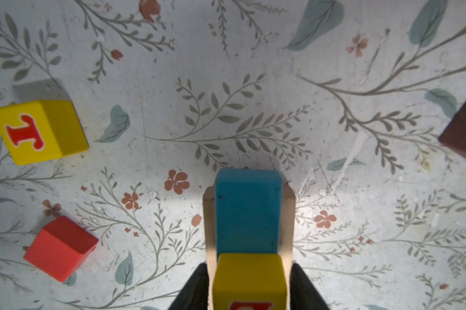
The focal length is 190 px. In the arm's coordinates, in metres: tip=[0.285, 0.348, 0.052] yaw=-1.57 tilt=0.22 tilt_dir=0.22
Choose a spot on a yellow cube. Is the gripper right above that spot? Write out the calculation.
Yellow cube: at (39, 127)
Spot straight below the gripper: (247, 273)
Offset right in the picture ≈ -0.112 m
Offset up in the picture ≈ 0.065 m
Picture right, in the arm's axes = (cos(yaw), sin(yaw)) = (cos(-1.57), sin(-1.57)) = (0.001, -1.000)
Picture up, in the arm's axes = (-sin(yaw), cos(yaw)) = (1.000, 0.001)
Move = offset right × picture right + offset up × picture up = -0.112 × (0.001, -1.000) + 0.065 × (1.000, 0.001) = (0.065, 0.112) m
Target = tip + move = (0.285, 0.348) + (0.065, 0.112) = (0.350, 0.460) m
Distance to move = √(0.065² + 0.112²) = 0.129 m
Lined up (within 0.02 m)? 0.129 ≥ 0.02, so no
